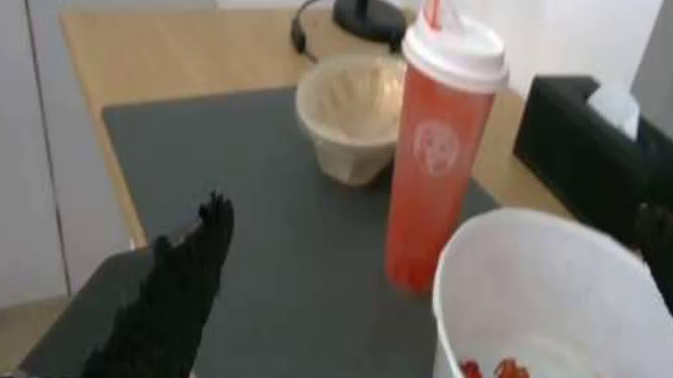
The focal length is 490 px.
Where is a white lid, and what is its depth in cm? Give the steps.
Position in the image: (462, 57)
Endpoints: (407, 29), (507, 72)
Span in the image = sqrt((507 - 407)**2 + (72 - 29)**2) = 109 px
Actual span ~ 8.6 cm
Depth = focal length * actual span / span in the image = 490 * 8.6 / 109 = 38.7 cm
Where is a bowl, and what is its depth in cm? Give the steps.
Position in the image: (351, 97)
Endpoints: (340, 181), (353, 56)
Span in the image = sqrt((353 - 340)**2 + (181 - 56)**2) = 126 px
Actual span ~ 15.0 cm
Depth = focal length * actual span / span in the image = 490 * 15.0 / 126 = 58.3 cm
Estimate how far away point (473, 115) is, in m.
0.40
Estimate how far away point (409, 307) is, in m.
0.48
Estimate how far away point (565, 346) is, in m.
0.47
